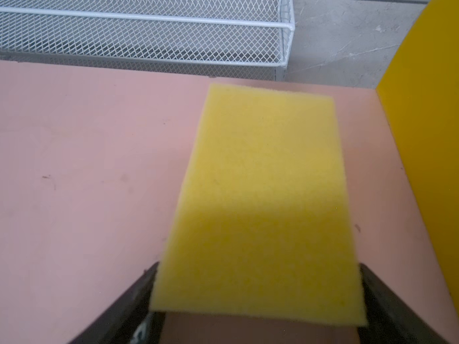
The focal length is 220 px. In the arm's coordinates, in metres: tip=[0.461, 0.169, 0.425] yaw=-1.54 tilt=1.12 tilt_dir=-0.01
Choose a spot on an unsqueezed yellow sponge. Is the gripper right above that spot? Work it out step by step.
Unsqueezed yellow sponge: pixel (263, 187)
Where the gripper would land: (257, 272)
Offset right in the picture: about 0.002 m
Offset up in the picture: about 0.025 m
Picture right, in the arm's axes = (cos(yaw), sin(yaw)) = (cos(-1.54), sin(-1.54)) = (0.031, -1.000)
Picture up, in the arm's axes = (-sin(yaw), cos(yaw)) = (1.000, 0.031)
Move = offset right * picture right + offset up * picture up = 0.002 * (0.031, -1.000) + 0.025 * (1.000, 0.031) = (0.025, -0.001) m
New position = tip + move = (0.461, 0.169) + (0.025, -0.001) = (0.486, 0.168) m
Distance to move = sqrt(0.025^2 + (-0.001)^2) = 0.025 m
Lined up (within 0.02 m)? 0.025 >= 0.02, so no
